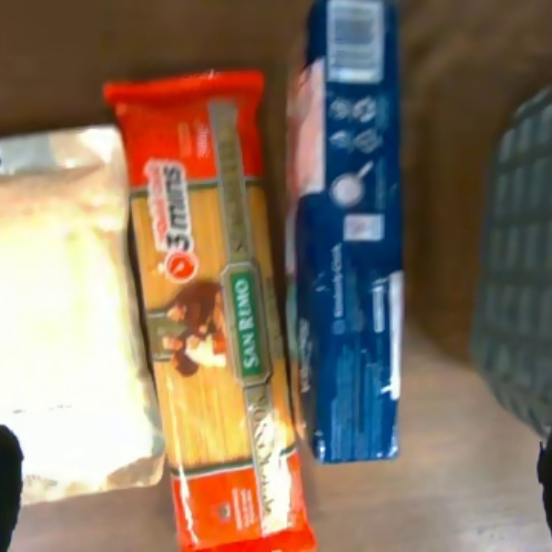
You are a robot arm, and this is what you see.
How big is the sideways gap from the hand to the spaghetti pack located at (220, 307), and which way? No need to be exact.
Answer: 48 millimeters left
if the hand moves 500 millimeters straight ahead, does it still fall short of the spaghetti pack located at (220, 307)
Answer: no
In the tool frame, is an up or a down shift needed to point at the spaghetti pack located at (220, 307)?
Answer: down
